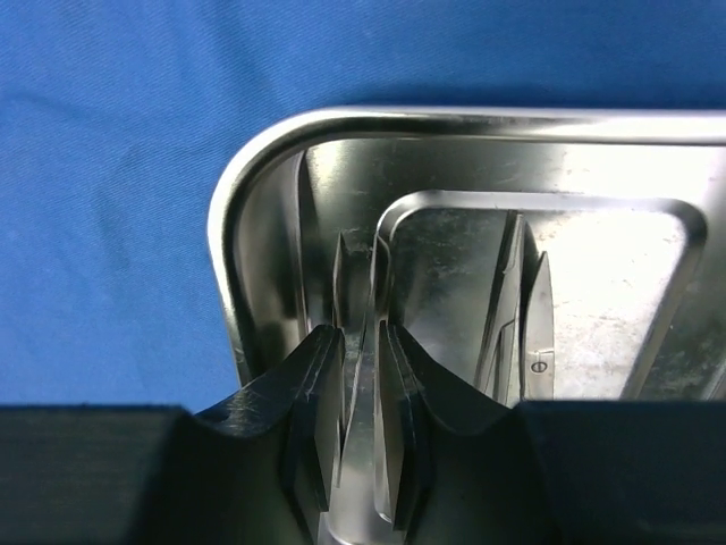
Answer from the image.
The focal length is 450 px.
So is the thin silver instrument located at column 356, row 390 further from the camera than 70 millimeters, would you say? yes
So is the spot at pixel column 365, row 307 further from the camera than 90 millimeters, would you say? yes
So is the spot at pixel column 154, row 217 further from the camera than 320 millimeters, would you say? no
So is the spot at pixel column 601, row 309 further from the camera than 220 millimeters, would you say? no
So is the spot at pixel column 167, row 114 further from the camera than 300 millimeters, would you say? no
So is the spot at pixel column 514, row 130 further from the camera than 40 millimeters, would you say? yes
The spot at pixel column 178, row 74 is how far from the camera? The camera is 111 millimeters from the spot at pixel column 178, row 74.
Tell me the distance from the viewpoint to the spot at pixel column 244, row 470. Close to 47 millimeters.
